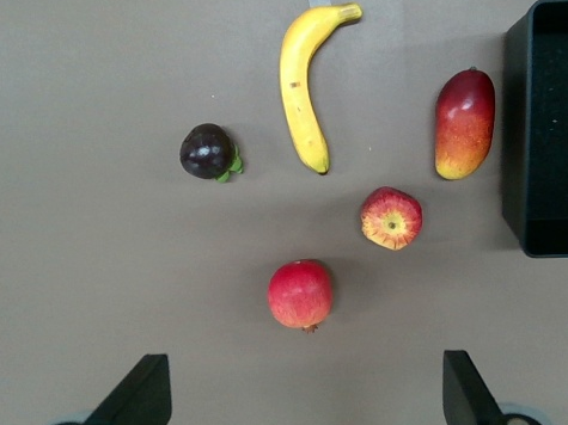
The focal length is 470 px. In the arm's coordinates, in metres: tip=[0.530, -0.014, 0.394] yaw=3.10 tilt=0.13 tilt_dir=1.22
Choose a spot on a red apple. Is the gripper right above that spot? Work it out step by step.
Red apple: at (391, 213)
Spot straight below the gripper: (343, 168)
Gap right in the picture: about 0.054 m
Gap up in the picture: about -0.040 m
Picture right, in the arm's axes = (cos(yaw), sin(yaw)) = (cos(3.10), sin(3.10)) = (-0.999, 0.042)
Picture up, in the arm's axes = (-sin(yaw), cos(yaw)) = (-0.042, -0.999)
Move = gap right * picture right + gap up * picture up = 0.054 * (-0.999, 0.042) + (-0.040) * (-0.042, -0.999) = (-0.052, 0.042) m
Goal = tip + move = (0.530, -0.014) + (-0.052, 0.042) = (0.478, 0.028) m
Distance to move = sqrt((-0.052)^2 + 0.042^2) = 0.067 m
Lined up (within 0.02 m)? 0.067 >= 0.02, so no
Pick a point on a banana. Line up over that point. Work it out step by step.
Banana: at (317, 22)
Spot straight below the gripper: (343, 168)
Gap right in the picture: about -0.024 m
Gap up in the picture: about 0.165 m
Picture right, in the arm's axes = (cos(yaw), sin(yaw)) = (cos(3.10), sin(3.10)) = (-0.999, 0.042)
Picture up, in the arm's axes = (-sin(yaw), cos(yaw)) = (-0.042, -0.999)
Move = gap right * picture right + gap up * picture up = -0.024 * (-0.999, 0.042) + 0.165 * (-0.042, -0.999) = (0.017, -0.166) m
Goal = tip + move = (0.530, -0.014) + (0.017, -0.166) = (0.547, -0.180) m
Distance to move = sqrt(0.017^2 + (-0.166)^2) = 0.167 m
Lined up before moving (within 0.02 m)? 0.167 >= 0.02, so no
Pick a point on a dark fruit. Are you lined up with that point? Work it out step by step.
Dark fruit: at (208, 149)
Spot straight below the gripper: (343, 168)
Gap right in the picture: about -0.144 m
Gap up in the picture: about 0.032 m
Picture right, in the arm's axes = (cos(yaw), sin(yaw)) = (cos(3.10), sin(3.10)) = (-0.999, 0.042)
Picture up, in the arm's axes = (-sin(yaw), cos(yaw)) = (-0.042, -0.999)
Move = gap right * picture right + gap up * picture up = -0.144 * (-0.999, 0.042) + 0.032 * (-0.042, -0.999) = (0.143, -0.038) m
Goal = tip + move = (0.530, -0.014) + (0.143, -0.038) = (0.673, -0.052) m
Distance to move = sqrt(0.143^2 + (-0.038)^2) = 0.148 m
Lined up (within 0.02 m)? 0.148 >= 0.02, so no
